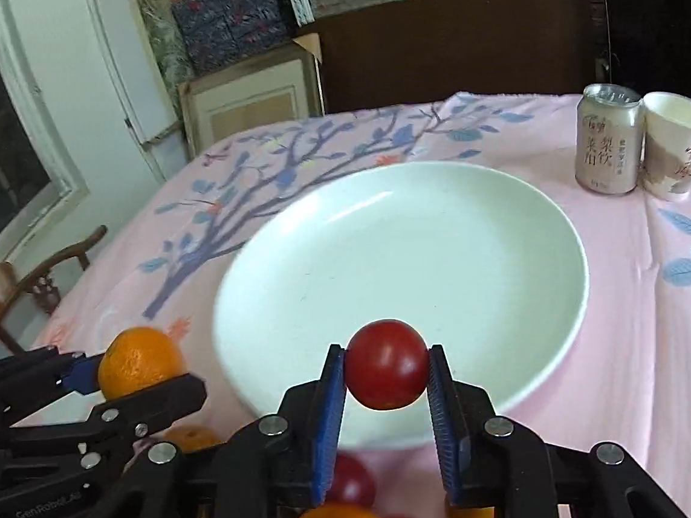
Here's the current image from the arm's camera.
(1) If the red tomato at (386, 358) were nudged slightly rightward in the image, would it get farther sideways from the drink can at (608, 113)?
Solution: No.
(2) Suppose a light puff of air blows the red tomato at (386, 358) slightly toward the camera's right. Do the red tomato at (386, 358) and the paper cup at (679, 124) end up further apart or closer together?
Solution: Closer together.
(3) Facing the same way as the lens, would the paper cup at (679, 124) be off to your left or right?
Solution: Right.
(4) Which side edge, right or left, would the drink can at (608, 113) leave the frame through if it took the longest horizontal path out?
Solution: Left.
